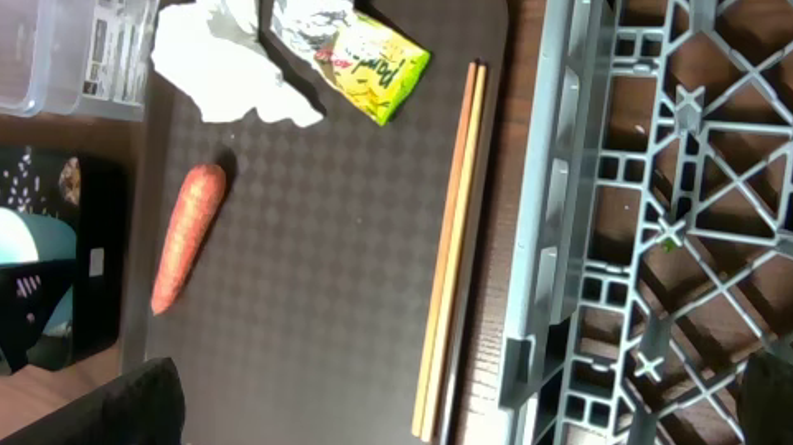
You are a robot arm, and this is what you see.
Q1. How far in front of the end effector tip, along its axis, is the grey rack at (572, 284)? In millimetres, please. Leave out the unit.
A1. 169

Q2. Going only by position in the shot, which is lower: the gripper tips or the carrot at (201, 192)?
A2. The gripper tips

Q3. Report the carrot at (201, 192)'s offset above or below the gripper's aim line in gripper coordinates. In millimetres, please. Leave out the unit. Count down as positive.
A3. 82

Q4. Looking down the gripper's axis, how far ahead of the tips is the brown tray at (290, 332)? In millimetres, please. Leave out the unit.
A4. 241

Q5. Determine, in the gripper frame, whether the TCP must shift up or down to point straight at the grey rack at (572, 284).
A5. down

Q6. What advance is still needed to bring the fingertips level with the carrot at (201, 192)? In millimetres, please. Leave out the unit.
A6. 285

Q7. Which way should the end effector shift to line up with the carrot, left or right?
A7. left

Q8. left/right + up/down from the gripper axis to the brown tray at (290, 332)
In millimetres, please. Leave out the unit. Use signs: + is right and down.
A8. [-129, 174]

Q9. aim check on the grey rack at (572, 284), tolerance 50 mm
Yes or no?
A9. No

